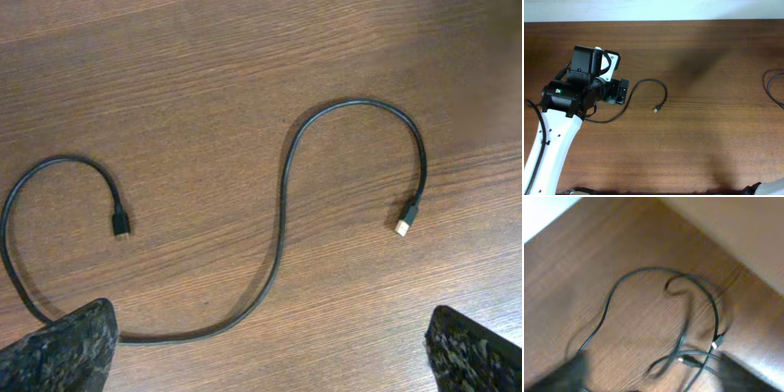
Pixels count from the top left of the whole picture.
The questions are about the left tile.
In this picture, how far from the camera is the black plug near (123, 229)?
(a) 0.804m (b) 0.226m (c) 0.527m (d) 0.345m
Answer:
d
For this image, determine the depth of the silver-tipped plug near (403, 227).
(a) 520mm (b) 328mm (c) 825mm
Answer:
b
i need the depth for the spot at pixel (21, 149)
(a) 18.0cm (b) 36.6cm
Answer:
b
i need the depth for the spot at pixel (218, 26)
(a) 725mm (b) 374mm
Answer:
b
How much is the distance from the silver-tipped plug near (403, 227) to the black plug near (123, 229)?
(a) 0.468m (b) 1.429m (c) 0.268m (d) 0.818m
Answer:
c
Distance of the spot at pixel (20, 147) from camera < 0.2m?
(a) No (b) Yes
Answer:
a
